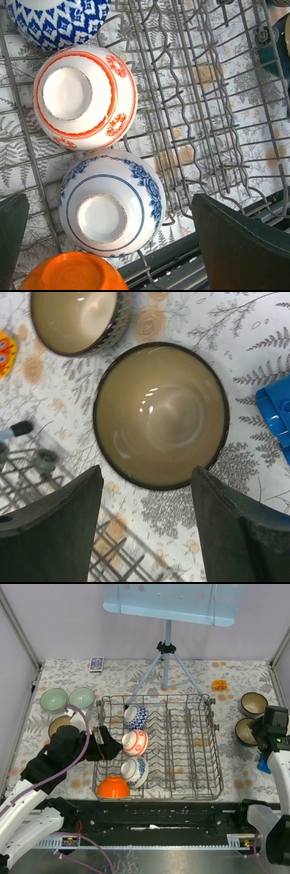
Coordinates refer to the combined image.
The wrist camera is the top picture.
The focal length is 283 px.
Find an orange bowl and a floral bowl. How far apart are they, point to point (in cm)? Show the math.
Orange bowl: pixel (69, 286), depth ≈ 23.0 cm
Floral bowl: pixel (110, 203), depth ≈ 25.6 cm
Difference in the image plane ≈ 7.2 cm
Depth difference = 25.6 − 23.0 = 2.6 cm
Total distance = √(difference in the image plane² + depth difference²) = √(7.2² + 2.6²) = 7.7 cm
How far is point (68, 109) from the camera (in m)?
0.25
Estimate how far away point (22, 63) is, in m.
0.32
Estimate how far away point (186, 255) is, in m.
0.42
